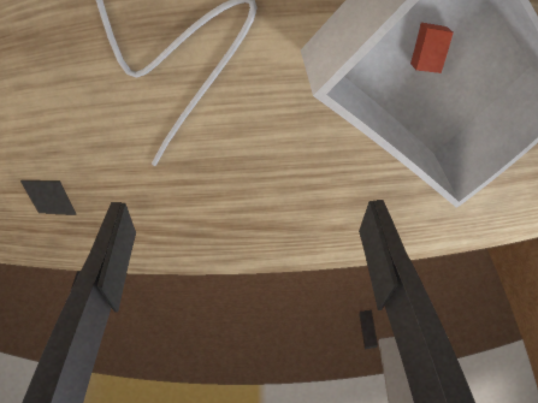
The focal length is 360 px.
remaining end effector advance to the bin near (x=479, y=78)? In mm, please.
About 210 mm, forward only.
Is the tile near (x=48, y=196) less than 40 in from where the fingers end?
yes
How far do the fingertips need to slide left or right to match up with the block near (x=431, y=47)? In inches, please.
Looks like 6.7 in right.
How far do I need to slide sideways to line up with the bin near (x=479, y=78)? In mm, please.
249 mm right, more or less.
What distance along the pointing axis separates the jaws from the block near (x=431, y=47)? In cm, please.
The block near (x=431, y=47): 19.6 cm.
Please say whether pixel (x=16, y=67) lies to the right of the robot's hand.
no
